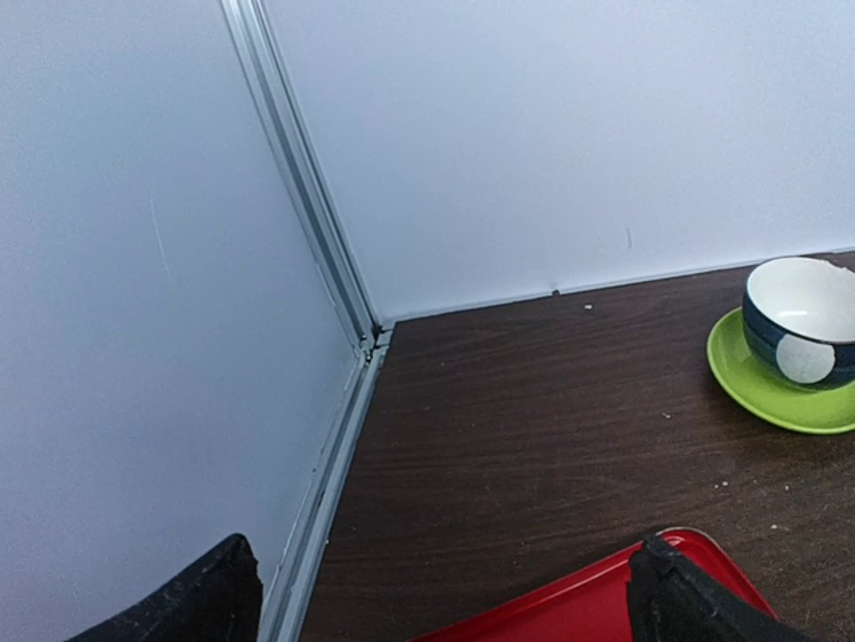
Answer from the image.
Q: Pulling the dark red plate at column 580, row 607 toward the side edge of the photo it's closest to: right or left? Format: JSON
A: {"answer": "right"}
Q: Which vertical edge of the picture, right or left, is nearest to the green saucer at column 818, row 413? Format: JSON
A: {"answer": "right"}
